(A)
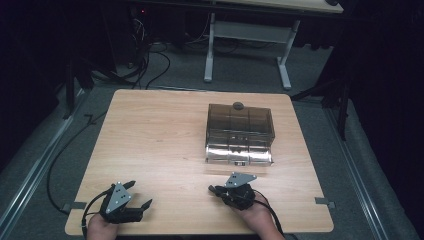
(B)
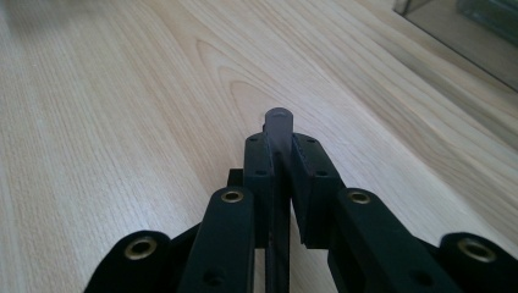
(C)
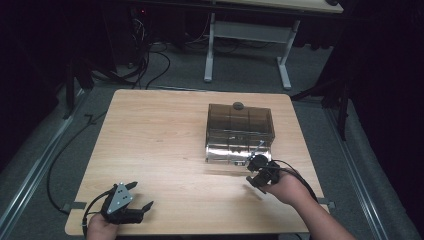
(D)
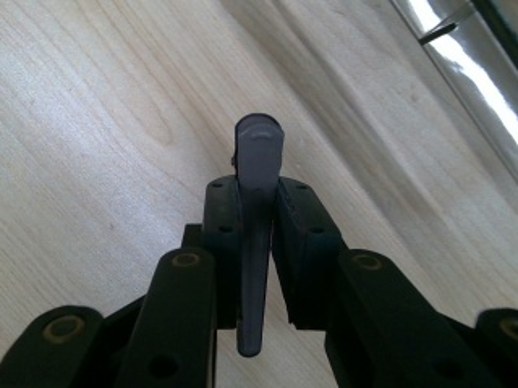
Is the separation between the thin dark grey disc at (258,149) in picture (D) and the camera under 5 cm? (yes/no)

No

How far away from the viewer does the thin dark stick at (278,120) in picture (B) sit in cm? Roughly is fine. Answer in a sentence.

The thin dark stick at (278,120) in picture (B) sits about 9 cm away.

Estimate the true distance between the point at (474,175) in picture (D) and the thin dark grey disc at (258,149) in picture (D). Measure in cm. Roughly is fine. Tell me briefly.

Close to 10 cm.

